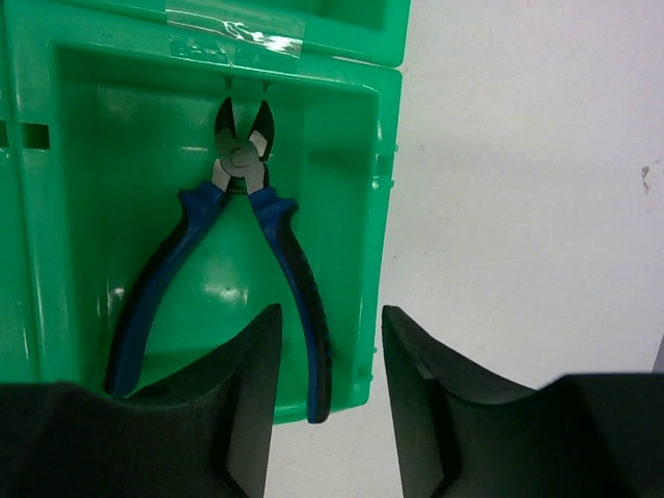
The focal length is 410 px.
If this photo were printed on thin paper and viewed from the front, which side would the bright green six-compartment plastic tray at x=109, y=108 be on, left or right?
Left

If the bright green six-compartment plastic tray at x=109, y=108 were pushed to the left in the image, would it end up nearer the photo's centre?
No

